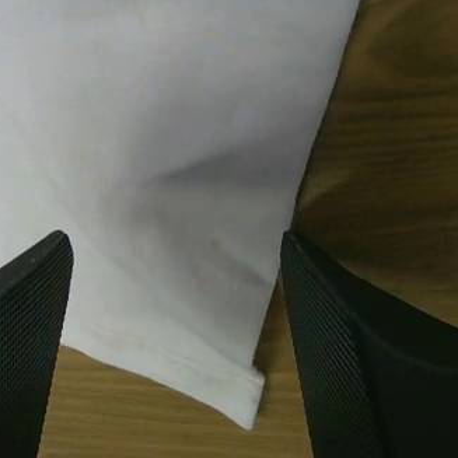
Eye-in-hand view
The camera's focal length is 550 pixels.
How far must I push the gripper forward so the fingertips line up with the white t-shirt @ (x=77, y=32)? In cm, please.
Something like 4.4 cm.
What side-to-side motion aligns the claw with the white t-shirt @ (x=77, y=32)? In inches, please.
Maybe 1.0 in left.
